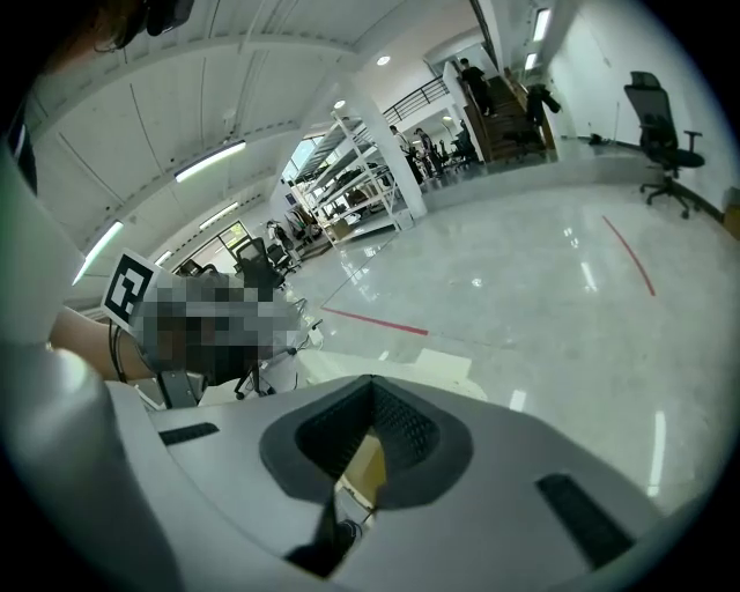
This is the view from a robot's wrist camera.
[request] How far is the point at (353, 310) from me, looking through this camera in cm?
[reply] about 142 cm
[request] Given the point at (315, 343) and the point at (315, 261), return the one farther from the camera.
[reply] the point at (315, 261)
[request] Depth of the point at (419, 298) from the viewer in cm?
[reply] about 111 cm
[request] Which would the camera see as farther away: the point at (382, 275) or the point at (459, 198)?
[reply] the point at (459, 198)
[request] is the point at (368, 248) closer than 100 cm to the camera
Reply YES or NO.
[reply] NO
[request] Next, the distance between the point at (419, 298) and the point at (368, 248). Give it in cm.
[reply] about 180 cm
[request] Next, the distance between the point at (315, 343) and the point at (382, 275). Give it in cm.
[reply] about 87 cm
